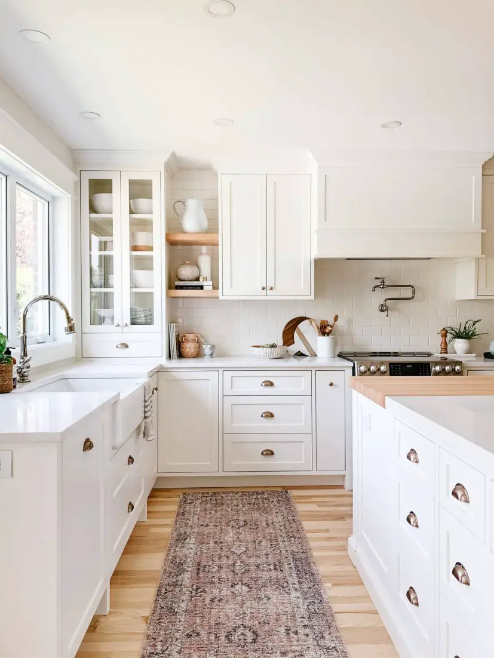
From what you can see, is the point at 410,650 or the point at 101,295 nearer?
the point at 410,650

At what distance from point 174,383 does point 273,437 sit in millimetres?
813

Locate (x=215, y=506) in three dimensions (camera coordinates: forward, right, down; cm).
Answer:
(312, -21, 117)

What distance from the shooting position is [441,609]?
1.33 m

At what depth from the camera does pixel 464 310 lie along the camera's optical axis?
13.2 feet

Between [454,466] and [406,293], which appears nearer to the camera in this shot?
[454,466]

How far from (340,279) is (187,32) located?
7.85 feet

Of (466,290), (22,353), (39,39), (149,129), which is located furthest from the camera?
(466,290)

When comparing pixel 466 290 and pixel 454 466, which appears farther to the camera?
pixel 466 290

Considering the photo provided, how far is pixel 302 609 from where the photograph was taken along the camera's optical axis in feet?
6.53

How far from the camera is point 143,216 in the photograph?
140 inches

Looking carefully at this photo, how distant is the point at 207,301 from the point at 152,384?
42.9 inches

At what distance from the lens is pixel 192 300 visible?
156 inches

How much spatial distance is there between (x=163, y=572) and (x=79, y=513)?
956 millimetres

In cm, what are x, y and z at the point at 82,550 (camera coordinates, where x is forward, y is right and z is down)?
(158, -55, 74)

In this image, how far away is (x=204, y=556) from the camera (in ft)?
8.01

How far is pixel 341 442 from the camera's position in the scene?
3.44 metres

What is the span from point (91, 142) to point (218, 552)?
280 cm

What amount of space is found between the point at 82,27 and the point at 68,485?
71.6 inches

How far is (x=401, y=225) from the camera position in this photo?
3.51 metres

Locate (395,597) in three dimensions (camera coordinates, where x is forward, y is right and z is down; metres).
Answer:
(1.75, 0.55, 1.00)

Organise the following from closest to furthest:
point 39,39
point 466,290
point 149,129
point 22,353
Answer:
point 39,39, point 22,353, point 149,129, point 466,290

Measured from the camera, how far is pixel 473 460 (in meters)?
1.14
